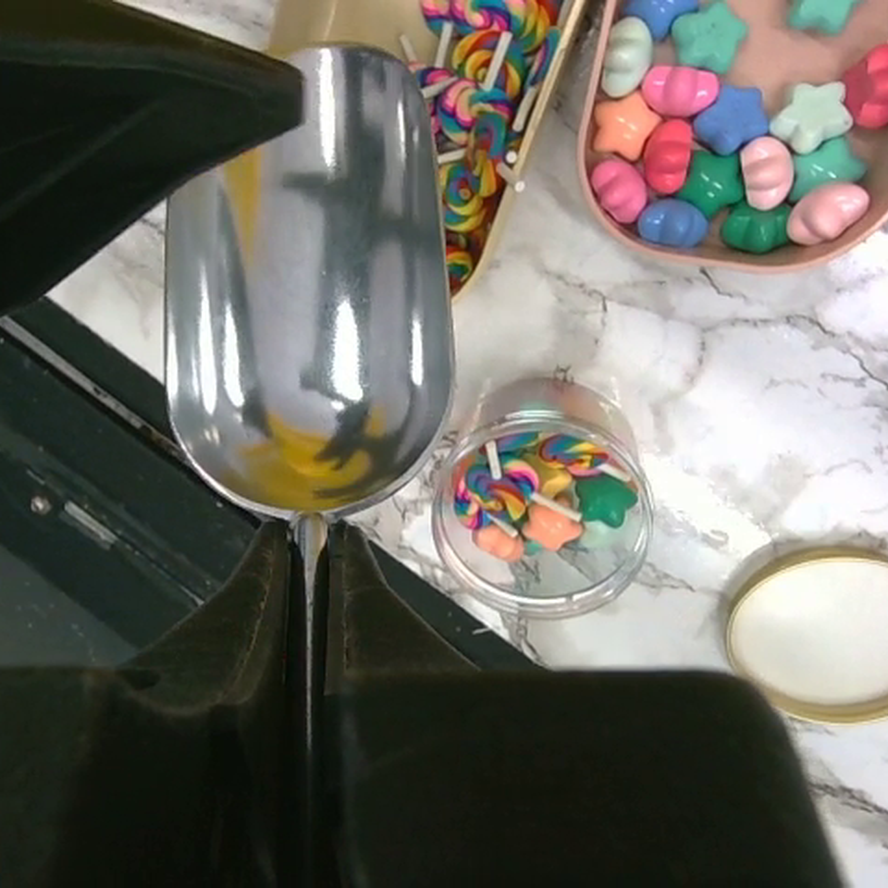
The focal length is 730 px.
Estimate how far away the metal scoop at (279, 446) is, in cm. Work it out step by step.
Real size: about 4.7 cm
Edge pixels: (182, 446), (431, 446)
Apparent size = 431 - 182 = 249 px
Distance = focal length * real size / apparent size = 730 * 4.7 / 249 = 13.8 cm
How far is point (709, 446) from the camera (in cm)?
30.5
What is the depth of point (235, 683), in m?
0.071
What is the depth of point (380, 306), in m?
0.139
